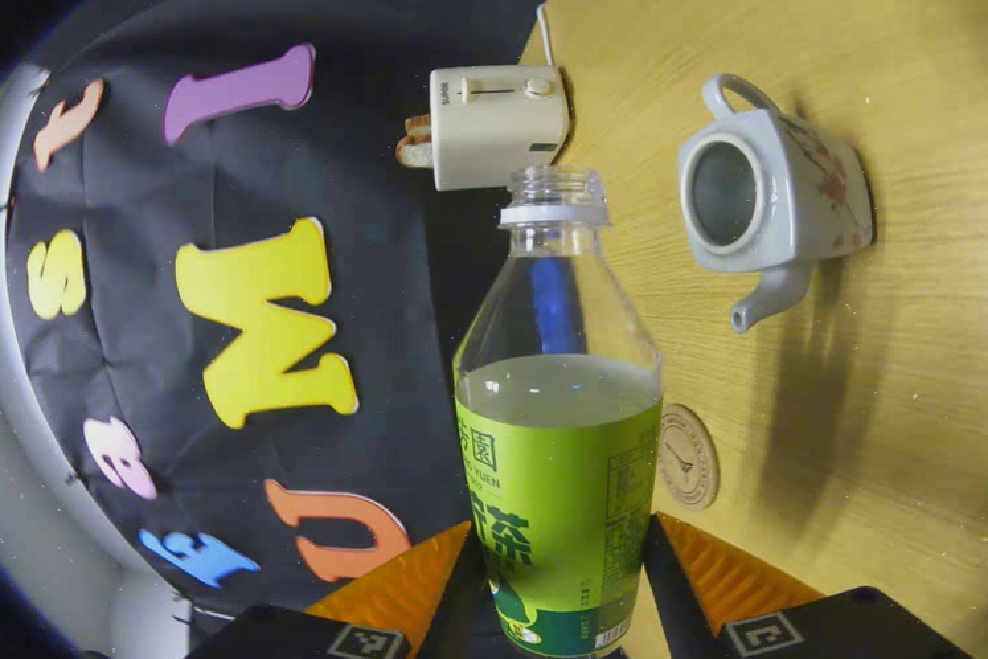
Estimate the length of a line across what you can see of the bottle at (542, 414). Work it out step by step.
Real span: about 5.1 cm
Opposite edges: (458, 414), (659, 414)
Span in pixels = 659 - 458 = 201 px
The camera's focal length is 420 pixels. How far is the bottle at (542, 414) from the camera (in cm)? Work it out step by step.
Depth = focal length * real span / span in pixels = 420 * 5.1 / 201 = 10.7 cm
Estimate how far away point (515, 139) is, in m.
0.381
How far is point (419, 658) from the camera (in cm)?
6.2
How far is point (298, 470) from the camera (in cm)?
60.7
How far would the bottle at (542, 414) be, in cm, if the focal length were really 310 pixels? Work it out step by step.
Depth = focal length * real span / span in pixels = 310 * 5.1 / 201 = 7.9 cm
